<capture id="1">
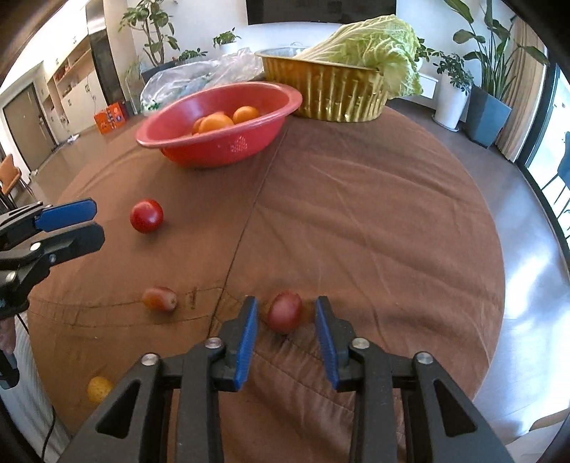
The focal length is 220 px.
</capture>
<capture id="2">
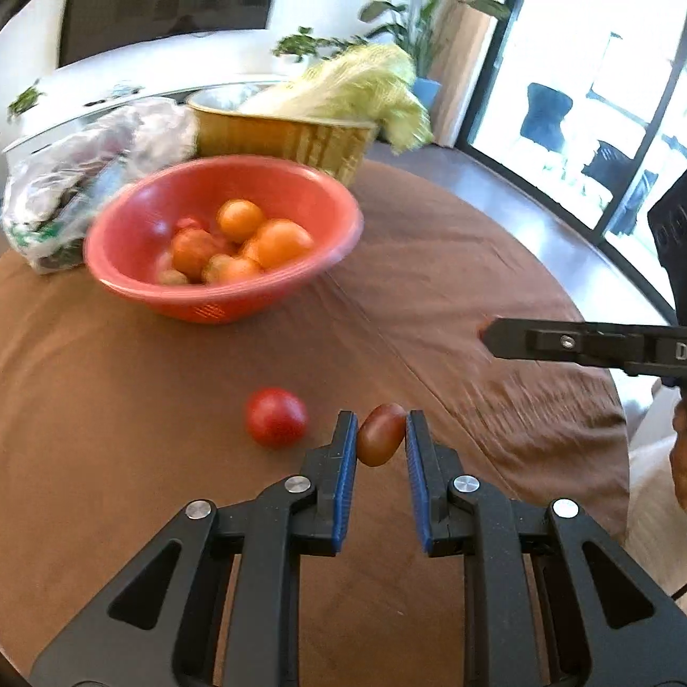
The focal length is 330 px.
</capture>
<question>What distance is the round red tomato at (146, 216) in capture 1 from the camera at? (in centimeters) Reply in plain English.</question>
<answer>Approximately 15.4 cm.</answer>
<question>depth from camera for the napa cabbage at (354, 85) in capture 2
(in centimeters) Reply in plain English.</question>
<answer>Looks like 25.0 cm.</answer>
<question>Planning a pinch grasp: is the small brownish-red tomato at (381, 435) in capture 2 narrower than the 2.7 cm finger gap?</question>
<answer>Yes.</answer>
